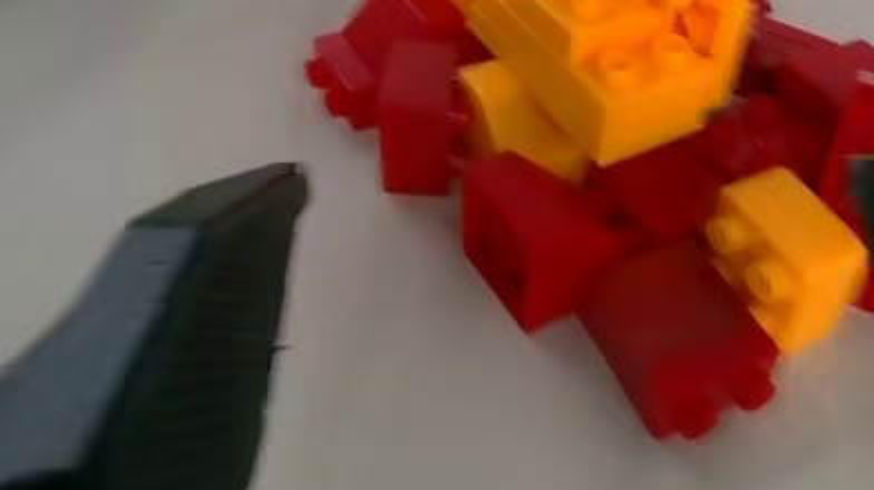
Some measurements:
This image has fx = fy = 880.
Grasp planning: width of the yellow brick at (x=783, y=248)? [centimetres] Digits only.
2.7
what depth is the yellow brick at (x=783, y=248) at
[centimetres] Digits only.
19.2
